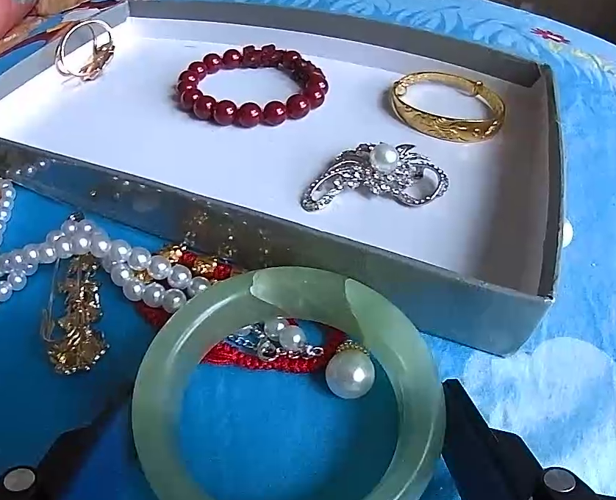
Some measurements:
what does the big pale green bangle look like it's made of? jade or similar stone
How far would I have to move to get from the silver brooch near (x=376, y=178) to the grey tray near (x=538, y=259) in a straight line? 6.8 centimetres
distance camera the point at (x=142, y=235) 16.2 centimetres
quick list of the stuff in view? box lid or tray, bangles, bead bracelet, brooches, pearl strands, ring-shaped rose gold piece, red cord, blue cloth
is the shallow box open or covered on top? open
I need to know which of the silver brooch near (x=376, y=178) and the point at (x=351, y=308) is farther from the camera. The silver brooch near (x=376, y=178)
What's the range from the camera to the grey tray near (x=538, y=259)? 12.8 centimetres
